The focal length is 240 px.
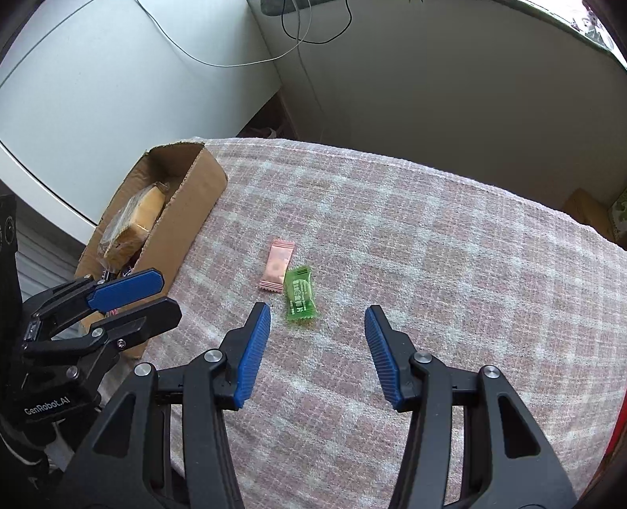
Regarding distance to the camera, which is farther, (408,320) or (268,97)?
(268,97)

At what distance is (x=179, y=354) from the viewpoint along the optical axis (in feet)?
0.67

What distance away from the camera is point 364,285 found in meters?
0.20

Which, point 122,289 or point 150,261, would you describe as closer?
point 122,289

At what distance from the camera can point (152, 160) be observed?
0.997ft

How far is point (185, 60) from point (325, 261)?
50.1cm

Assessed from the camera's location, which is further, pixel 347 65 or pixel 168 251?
pixel 347 65

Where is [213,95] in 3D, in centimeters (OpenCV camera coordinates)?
(-23.0, -36.0, 43.6)

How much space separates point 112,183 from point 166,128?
156mm

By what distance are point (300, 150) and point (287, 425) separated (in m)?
0.29

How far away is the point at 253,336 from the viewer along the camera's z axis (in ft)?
0.30

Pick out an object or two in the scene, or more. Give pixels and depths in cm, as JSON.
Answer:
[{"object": "counter", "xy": [432, 236], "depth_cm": 19.5}, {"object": "cardboard box", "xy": [182, 220], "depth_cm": 23.0}, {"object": "pink candy", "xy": [277, 266], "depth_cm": 21.6}, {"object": "green candy", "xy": [299, 294], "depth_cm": 20.0}]

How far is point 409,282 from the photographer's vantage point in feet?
0.61

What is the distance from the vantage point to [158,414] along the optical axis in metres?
0.05

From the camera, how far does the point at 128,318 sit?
94 mm

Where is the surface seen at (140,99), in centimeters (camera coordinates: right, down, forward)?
(-32.0, -28.2, 29.3)

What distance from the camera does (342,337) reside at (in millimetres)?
182

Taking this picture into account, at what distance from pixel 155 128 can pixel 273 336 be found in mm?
444
